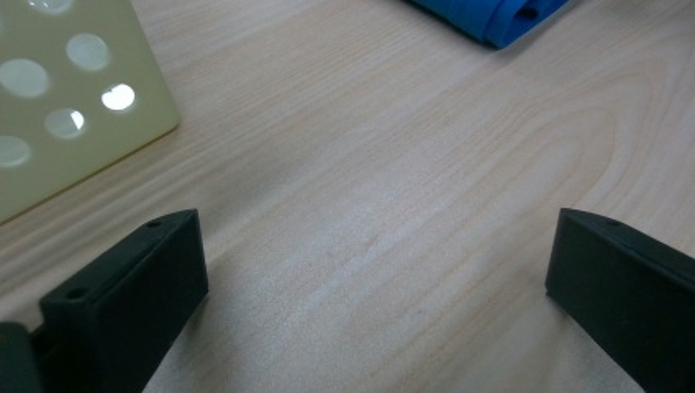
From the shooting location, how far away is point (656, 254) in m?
0.06

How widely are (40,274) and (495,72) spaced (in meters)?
0.17

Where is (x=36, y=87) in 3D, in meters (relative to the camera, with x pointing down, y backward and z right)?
(-0.027, -0.087, -0.076)

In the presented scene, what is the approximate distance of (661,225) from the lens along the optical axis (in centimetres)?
10.8

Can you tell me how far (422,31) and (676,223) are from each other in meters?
0.12

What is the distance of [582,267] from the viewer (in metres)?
0.07

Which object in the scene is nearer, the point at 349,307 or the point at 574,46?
the point at 349,307

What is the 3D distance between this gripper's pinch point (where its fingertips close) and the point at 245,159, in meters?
0.05

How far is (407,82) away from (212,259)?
0.319 feet

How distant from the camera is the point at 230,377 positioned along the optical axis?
84mm

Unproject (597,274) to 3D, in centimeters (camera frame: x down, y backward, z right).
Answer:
(1.6, -7.2, 5.1)

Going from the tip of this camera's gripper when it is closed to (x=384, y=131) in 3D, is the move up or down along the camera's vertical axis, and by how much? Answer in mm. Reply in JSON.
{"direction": "up", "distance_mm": 31}

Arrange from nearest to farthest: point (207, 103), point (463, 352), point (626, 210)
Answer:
1. point (463, 352)
2. point (626, 210)
3. point (207, 103)

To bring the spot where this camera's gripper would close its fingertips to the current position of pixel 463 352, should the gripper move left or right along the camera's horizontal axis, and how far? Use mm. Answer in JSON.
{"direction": "right", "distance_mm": 19}

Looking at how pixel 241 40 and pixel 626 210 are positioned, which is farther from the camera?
pixel 241 40

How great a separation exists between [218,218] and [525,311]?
3.54 inches

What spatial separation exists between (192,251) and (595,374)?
0.10 meters

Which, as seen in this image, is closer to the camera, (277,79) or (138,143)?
(138,143)

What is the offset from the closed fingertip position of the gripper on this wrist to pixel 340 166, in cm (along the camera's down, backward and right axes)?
(-1.8, -0.5, -1.2)

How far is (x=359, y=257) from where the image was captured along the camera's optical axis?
10.1 cm

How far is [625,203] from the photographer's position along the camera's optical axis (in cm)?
11.2

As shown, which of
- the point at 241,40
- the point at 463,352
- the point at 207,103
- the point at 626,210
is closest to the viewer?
the point at 463,352

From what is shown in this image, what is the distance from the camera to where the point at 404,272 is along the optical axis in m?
0.10

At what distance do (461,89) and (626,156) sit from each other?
6.2 centimetres

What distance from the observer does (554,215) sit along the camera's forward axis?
10.9 centimetres

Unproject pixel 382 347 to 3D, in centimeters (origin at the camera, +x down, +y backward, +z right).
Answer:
(3.8, -8.8, 0.9)

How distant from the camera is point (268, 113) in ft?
0.43
